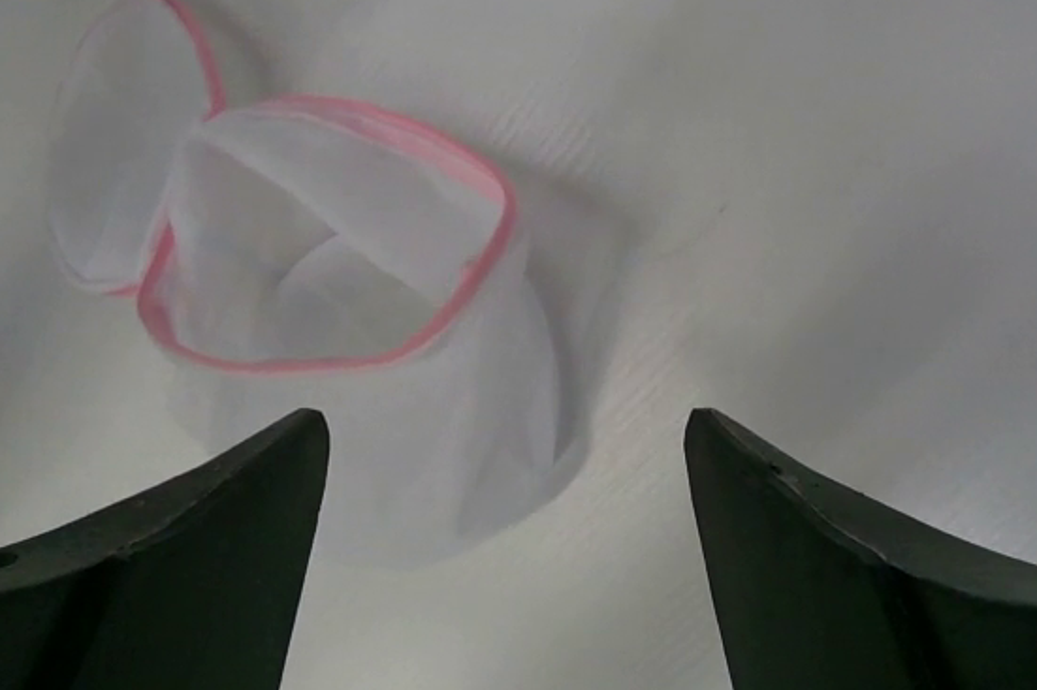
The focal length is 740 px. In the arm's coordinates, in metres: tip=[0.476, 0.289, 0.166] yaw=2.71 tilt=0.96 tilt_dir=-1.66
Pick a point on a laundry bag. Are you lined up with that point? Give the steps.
Laundry bag: pixel (324, 252)
Going straight down, the gripper lands at: (669, 381)
Error right in the image: about -0.162 m
Error up in the image: about 0.055 m
Image right, in the arm's axes = (cos(yaw), sin(yaw)) = (cos(2.71), sin(2.71)) = (-0.908, 0.418)
Image up, in the arm's axes = (-sin(yaw), cos(yaw)) = (-0.418, -0.908)
Move = error right * image right + error up * image up = -0.162 * (-0.908, 0.418) + 0.055 * (-0.418, -0.908) = (0.124, -0.118) m
Target = tip + move = (0.476, 0.289) + (0.124, -0.118) = (0.600, 0.171) m
Length of the move = sqrt(0.124^2 + (-0.118)^2) = 0.171 m
Lined up (within 0.02 m)? 0.171 >= 0.02, so no
